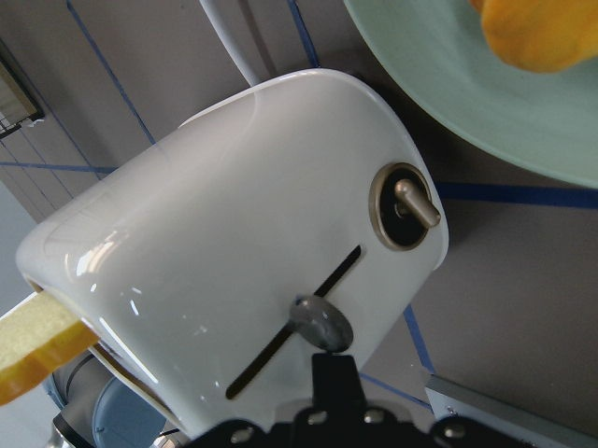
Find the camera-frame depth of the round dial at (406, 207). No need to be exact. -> 19 centimeters
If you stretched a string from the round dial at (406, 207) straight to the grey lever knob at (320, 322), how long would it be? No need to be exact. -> 7 centimeters
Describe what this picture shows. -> A close view of a glossy white toaster with a lever and a metal knob on its end, a yellow-edged slice of bread sticking out of its top, and part of a pale green plate nearby on a grey surface marked with blue lines.
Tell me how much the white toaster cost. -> The photo can't show what the toaster cost.
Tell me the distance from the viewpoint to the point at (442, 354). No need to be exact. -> 32 centimeters
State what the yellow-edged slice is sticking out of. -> The slice is sticking out of the slot in the top of the white toaster.
